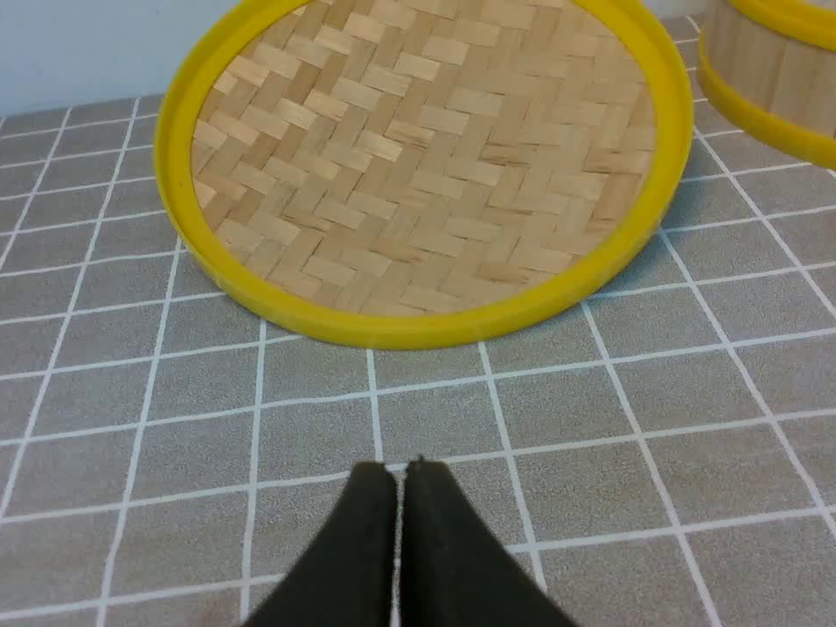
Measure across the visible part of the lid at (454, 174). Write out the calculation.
Actual size ~ 23.7 cm
Opposite edges: (157, 174), (681, 174)
Size in the image = 681 - 157 = 524 px
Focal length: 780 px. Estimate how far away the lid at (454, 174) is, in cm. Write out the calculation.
Depth = focal length * actual size / size in the image = 780 * 23.7 / 524 = 35.3 cm
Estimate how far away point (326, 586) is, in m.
0.081
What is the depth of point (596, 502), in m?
0.268
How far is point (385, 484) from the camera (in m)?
0.105
